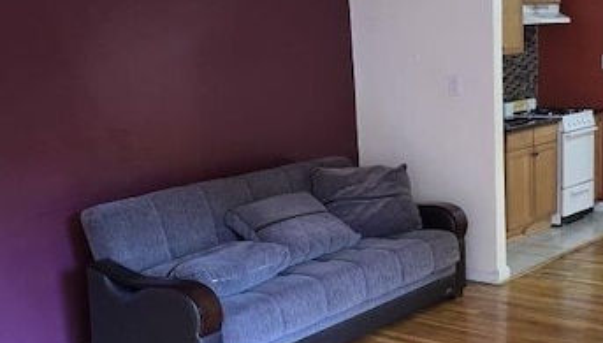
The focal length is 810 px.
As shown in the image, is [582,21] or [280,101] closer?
[280,101]

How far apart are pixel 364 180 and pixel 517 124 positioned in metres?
1.85

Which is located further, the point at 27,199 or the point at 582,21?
the point at 582,21

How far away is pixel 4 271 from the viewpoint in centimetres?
368

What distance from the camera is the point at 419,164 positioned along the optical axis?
5134 millimetres

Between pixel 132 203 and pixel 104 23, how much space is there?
3.01 ft

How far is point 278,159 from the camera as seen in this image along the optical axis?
495 cm

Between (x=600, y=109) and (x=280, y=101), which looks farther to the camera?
(x=600, y=109)

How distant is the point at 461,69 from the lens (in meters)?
4.81

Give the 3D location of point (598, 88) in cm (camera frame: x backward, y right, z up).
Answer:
(-652, 236, 65)

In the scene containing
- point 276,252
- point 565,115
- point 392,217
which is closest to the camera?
point 276,252

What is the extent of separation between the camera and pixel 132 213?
3736mm

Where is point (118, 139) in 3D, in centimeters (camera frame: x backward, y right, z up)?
(-409, -93, 16)

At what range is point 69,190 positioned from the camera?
12.8 feet

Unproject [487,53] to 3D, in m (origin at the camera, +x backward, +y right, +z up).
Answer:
(-4.67, 1.06, 0.67)

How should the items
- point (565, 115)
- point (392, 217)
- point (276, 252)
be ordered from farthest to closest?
point (565, 115), point (392, 217), point (276, 252)

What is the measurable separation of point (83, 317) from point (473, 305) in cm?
213

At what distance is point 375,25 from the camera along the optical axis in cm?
520

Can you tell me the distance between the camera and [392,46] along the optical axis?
513cm

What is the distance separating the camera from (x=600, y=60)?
21.2 feet

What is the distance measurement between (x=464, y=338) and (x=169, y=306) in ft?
5.17

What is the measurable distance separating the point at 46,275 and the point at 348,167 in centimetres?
187

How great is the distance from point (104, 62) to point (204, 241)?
1.02 m
